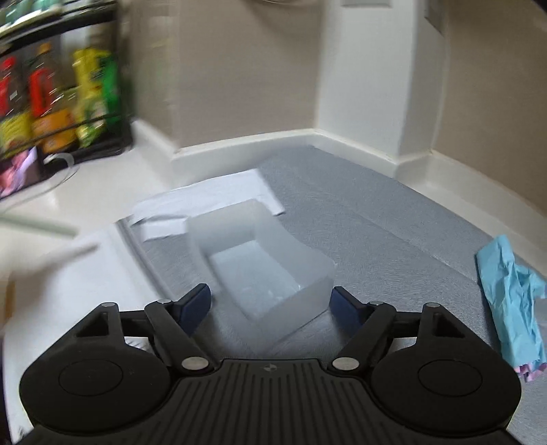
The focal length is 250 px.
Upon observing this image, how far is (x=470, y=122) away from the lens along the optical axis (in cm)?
28.0

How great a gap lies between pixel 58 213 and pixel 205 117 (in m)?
0.23

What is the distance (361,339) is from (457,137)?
1.339 feet

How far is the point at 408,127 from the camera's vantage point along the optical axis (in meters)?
0.28

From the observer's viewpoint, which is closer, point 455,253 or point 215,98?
point 455,253

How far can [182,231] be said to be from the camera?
209mm

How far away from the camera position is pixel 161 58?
237mm

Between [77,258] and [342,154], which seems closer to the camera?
[77,258]

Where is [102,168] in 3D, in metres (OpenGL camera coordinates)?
(-0.300, 0.108, -0.379)

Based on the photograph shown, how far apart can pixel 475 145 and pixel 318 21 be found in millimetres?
305

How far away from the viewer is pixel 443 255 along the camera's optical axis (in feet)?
0.64

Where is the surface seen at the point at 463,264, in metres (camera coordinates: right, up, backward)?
(0.184, -0.034, -0.187)

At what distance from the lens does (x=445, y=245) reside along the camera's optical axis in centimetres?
20.5

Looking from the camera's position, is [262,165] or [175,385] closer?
[175,385]

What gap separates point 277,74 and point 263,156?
4.48 inches

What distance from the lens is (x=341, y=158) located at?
12.99 inches

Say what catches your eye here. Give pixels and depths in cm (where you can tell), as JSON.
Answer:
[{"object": "clear box", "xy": [259, 260]}, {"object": "grey mat", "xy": [375, 219], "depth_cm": 23.1}, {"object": "blue wrapper", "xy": [509, 290]}, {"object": "tissue", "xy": [204, 205]}]

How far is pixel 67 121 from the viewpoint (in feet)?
1.20
